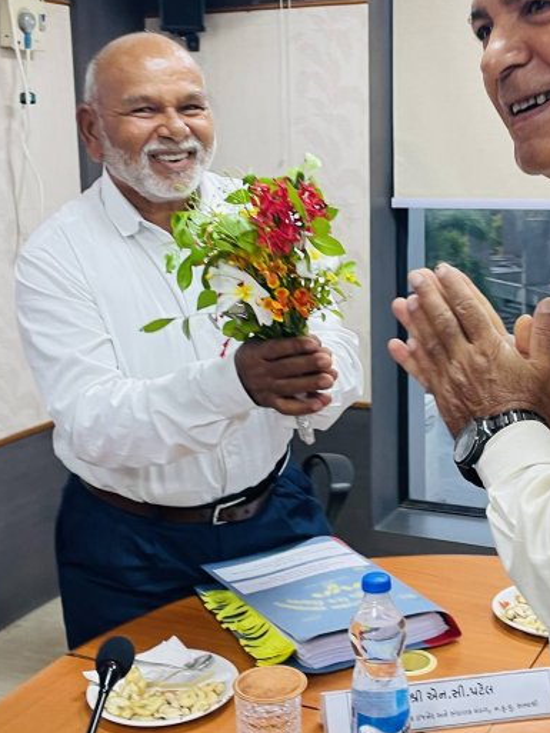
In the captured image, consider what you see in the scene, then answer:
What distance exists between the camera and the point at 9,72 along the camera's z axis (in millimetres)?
3393

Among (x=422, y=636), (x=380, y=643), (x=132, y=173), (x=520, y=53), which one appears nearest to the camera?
(x=520, y=53)

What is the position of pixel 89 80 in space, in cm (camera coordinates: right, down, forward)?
(-45, -70, 237)

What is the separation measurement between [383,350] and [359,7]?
4.25ft

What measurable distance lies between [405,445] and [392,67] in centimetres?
153

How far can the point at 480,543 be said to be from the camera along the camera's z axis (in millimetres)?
3716

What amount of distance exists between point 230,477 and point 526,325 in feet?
3.31

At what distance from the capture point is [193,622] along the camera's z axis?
71.5 inches

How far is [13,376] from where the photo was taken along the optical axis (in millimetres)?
3557

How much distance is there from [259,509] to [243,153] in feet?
6.81

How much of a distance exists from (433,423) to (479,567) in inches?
77.3

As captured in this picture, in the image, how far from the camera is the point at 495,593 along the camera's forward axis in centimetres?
190

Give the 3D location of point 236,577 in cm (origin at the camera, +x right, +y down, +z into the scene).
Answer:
(-7, 39, 182)

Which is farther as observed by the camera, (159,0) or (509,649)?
(159,0)

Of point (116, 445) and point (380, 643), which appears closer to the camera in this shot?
point (380, 643)

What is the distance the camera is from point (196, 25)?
3.73 meters

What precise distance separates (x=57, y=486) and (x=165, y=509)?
5.93ft

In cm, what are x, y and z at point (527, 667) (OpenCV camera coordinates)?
(42, 50, 161)

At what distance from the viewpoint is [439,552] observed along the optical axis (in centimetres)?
382

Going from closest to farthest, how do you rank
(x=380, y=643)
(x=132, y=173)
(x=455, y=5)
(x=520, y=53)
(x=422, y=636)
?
(x=520, y=53)
(x=380, y=643)
(x=422, y=636)
(x=132, y=173)
(x=455, y=5)

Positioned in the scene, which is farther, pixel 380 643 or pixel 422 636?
pixel 422 636

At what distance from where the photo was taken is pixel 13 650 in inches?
136

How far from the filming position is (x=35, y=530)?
12.1 feet
